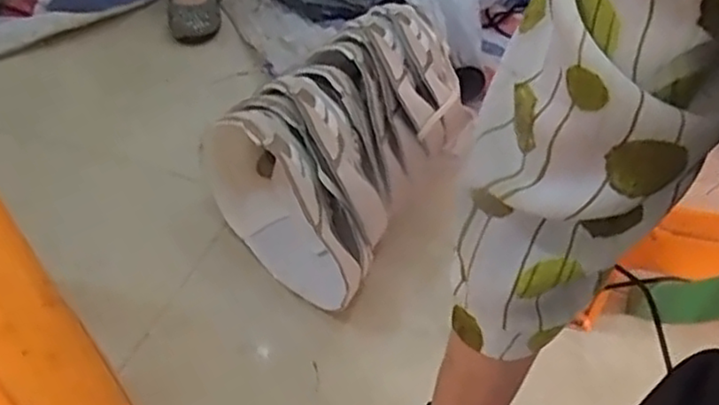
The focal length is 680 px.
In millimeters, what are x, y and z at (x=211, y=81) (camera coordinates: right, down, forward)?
(-235, -192, 1072)

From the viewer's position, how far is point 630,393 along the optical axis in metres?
0.699

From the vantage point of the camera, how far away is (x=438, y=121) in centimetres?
79.6

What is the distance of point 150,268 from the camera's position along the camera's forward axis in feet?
2.678

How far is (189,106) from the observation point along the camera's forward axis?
1034 millimetres

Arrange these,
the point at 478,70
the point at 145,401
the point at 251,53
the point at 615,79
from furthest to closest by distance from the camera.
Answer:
the point at 251,53
the point at 478,70
the point at 145,401
the point at 615,79

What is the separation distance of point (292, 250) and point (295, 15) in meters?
0.609

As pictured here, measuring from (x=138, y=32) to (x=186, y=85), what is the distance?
25.3 centimetres

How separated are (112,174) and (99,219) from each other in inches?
5.95

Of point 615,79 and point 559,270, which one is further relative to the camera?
point 559,270

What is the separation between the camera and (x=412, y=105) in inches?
31.19

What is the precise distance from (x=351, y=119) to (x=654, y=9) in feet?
1.834

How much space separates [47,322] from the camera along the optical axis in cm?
41.0

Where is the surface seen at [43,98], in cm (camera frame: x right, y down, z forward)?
(-51.5, -16.9, 109.7)

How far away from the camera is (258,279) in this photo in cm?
74.5

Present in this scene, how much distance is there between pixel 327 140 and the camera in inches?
28.81

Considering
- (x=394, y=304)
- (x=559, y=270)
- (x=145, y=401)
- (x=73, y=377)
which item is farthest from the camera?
(x=394, y=304)

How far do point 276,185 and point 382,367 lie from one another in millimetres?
266

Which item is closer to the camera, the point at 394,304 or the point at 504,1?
the point at 394,304

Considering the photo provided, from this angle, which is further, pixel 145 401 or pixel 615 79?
pixel 145 401

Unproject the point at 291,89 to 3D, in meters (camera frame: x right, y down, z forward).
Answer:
(-0.078, -0.130, 0.777)

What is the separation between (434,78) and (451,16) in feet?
0.760

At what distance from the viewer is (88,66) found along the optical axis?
1154 millimetres
